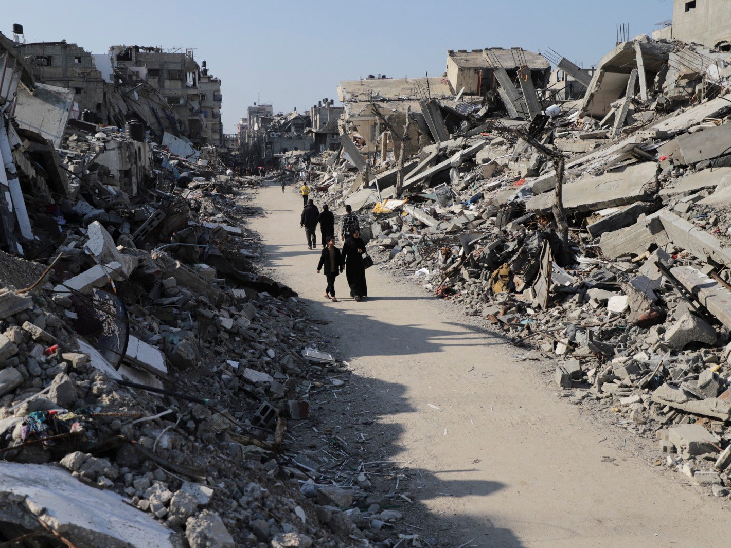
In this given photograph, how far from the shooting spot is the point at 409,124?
27.2 meters

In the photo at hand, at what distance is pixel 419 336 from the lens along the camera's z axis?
8.55 m

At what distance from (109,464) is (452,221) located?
1132cm

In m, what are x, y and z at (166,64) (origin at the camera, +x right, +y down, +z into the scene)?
(-17.07, -18.02, 54.98)

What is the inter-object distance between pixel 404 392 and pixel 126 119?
125ft

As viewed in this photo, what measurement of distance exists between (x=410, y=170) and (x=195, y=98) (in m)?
39.5

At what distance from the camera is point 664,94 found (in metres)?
17.7

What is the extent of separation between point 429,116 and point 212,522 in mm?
23717

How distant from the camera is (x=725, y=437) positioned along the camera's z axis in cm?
532

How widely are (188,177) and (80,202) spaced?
1843 centimetres

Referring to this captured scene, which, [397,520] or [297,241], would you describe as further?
[297,241]

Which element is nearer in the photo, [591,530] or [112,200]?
[591,530]

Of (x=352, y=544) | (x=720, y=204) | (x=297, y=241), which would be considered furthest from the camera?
(x=297, y=241)

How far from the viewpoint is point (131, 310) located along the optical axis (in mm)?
6696

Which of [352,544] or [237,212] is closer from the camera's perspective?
[352,544]

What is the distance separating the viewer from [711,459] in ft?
17.1

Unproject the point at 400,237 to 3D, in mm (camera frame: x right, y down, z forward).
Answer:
(794, -839, 14713)

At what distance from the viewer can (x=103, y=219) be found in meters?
10.6

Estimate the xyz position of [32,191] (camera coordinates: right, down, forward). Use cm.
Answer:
(-527, -131, 1005)

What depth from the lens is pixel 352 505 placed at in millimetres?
4749

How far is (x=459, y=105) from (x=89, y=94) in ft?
70.4

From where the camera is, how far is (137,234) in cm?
1068

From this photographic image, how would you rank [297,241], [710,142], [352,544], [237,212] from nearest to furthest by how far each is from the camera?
[352,544] < [710,142] < [297,241] < [237,212]
